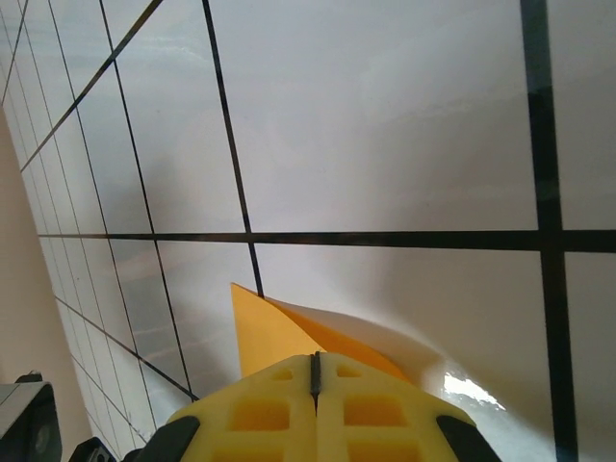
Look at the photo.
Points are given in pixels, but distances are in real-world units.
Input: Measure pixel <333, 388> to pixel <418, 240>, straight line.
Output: 0.040m.
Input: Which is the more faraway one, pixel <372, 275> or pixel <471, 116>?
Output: Pixel <372, 275>.
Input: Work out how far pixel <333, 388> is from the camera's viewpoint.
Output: 0.072m.
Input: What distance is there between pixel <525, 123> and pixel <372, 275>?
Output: 0.052m.
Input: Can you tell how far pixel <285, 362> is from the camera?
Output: 0.084m.
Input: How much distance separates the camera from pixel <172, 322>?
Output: 0.227m.
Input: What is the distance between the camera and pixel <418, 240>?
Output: 0.090m.
